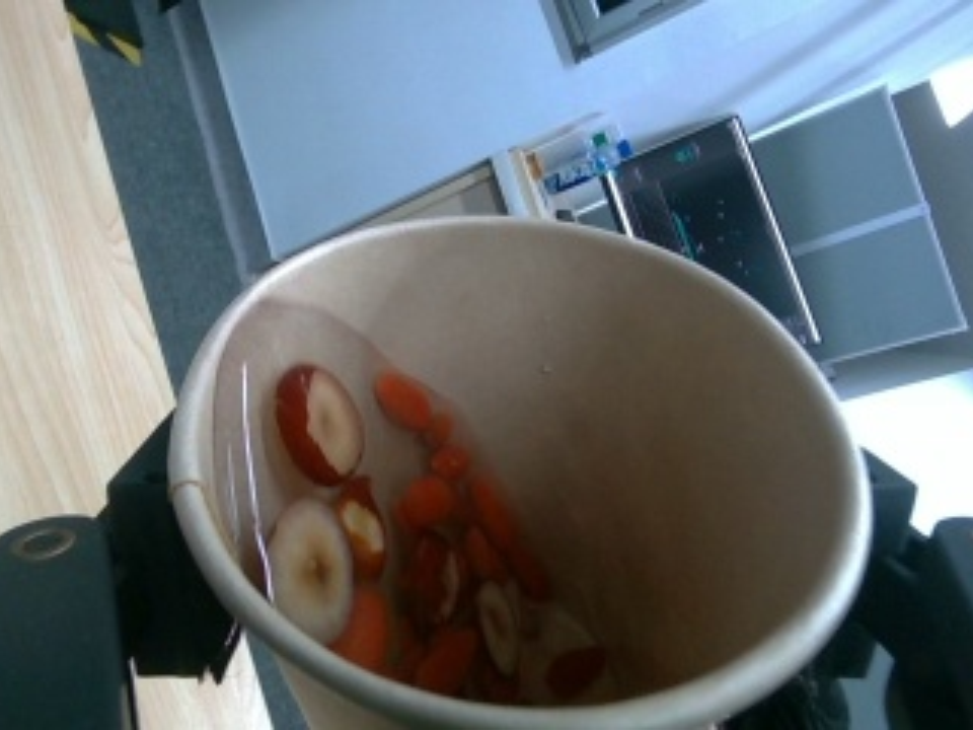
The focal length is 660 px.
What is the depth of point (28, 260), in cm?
41.7
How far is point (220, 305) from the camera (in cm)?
154.3
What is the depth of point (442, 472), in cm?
12.6
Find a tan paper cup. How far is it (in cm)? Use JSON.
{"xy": [643, 399], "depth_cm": 10.5}
